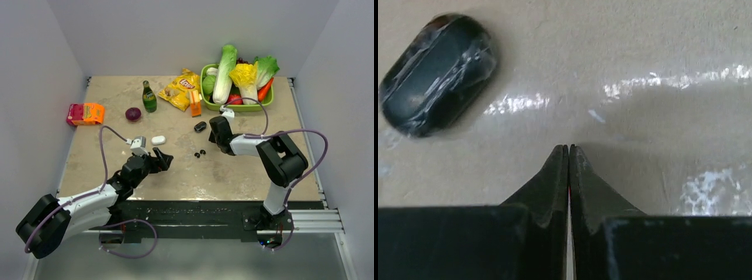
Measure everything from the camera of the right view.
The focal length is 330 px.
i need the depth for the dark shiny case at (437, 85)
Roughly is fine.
That's 6 in.
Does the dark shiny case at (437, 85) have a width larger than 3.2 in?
no
